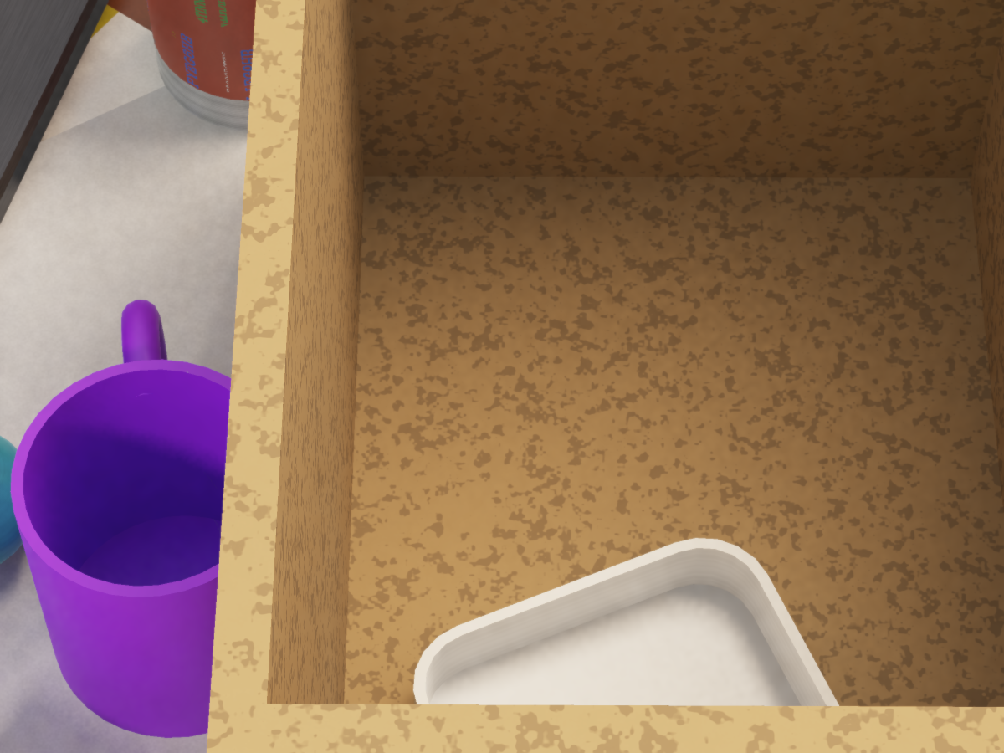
Quick one: depth of the mug at (130, 523), in cm? Digits only.
Answer:
79.4
Let me know the depth of the spot at pixel (786, 89). Give it in cm. Digits only.
Answer:
82.6
What's the z-distance of the spot at pixel (198, 441) from the camera, in cm? Digits only.
Answer:
76.3
